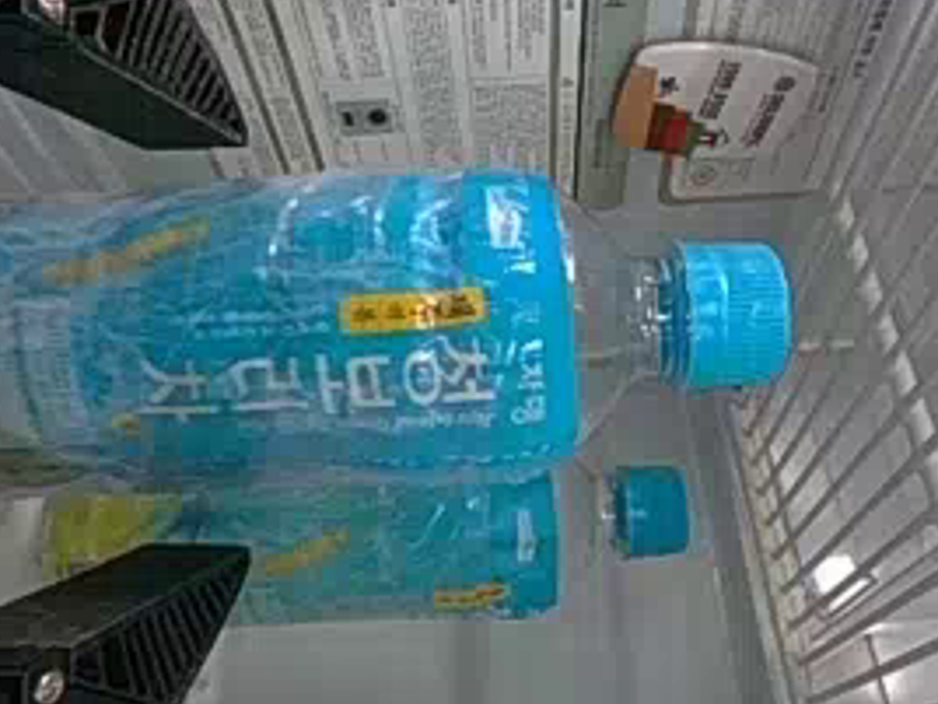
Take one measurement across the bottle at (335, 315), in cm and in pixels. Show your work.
True size ≈ 5.7 cm
Edges: (333, 176), (339, 477)
Size in pixels = √((339 − 333)² + (477 − 176)²) = 301 px
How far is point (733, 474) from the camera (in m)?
0.42
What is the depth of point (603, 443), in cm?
43.6
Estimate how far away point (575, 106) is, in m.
0.28
